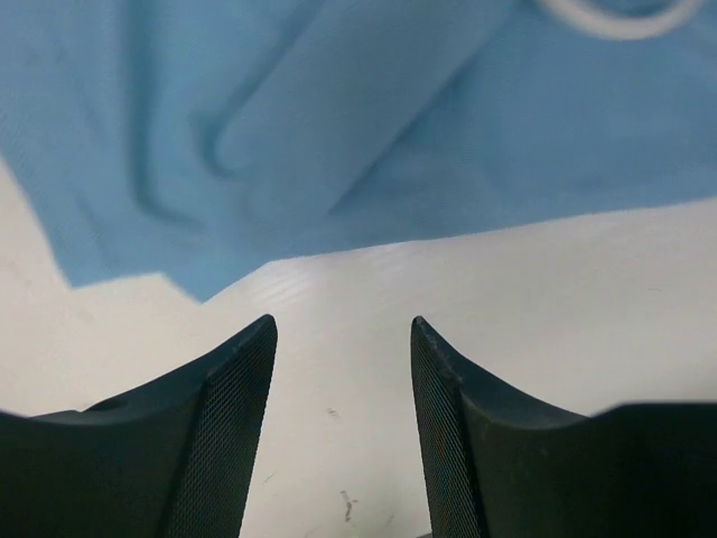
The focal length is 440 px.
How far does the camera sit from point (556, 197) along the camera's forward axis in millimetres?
206

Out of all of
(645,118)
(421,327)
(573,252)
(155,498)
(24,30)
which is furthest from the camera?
(573,252)

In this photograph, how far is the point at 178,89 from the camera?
17.2cm

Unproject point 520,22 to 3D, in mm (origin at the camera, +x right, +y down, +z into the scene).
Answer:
(61, -94, 164)

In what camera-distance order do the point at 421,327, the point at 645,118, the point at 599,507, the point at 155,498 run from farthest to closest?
the point at 645,118 → the point at 421,327 → the point at 155,498 → the point at 599,507

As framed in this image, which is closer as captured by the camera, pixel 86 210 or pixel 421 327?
pixel 421 327

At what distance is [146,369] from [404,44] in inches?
8.32

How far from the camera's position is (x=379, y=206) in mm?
202

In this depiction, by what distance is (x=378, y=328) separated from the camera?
0.241 metres

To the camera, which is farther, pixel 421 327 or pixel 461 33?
pixel 461 33

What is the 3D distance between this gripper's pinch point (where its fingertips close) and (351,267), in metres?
0.073

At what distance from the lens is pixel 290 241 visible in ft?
0.688

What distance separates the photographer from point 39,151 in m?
0.181

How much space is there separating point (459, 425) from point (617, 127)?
17.7cm

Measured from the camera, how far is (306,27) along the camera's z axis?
0.529ft

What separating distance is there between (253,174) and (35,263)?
0.379 feet

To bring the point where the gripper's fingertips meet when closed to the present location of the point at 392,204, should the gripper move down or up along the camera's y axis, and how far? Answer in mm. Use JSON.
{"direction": "up", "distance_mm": 48}

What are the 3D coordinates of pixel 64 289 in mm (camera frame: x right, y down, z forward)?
(-145, 8, 215)

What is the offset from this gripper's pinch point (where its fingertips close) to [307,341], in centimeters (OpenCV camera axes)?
(-2.2, 2.1, 9.3)

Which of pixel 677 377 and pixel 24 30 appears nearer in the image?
pixel 24 30

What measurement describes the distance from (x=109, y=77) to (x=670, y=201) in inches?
10.06

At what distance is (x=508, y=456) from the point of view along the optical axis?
0.049 metres

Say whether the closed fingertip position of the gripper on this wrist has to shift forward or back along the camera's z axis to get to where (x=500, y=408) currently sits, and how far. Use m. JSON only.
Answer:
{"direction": "back", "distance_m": 0.076}

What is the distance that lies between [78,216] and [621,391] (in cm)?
32.6

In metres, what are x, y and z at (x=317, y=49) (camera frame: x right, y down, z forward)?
(-0.015, -0.084, 0.166)

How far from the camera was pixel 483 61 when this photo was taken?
0.561 feet

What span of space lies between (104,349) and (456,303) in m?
0.191
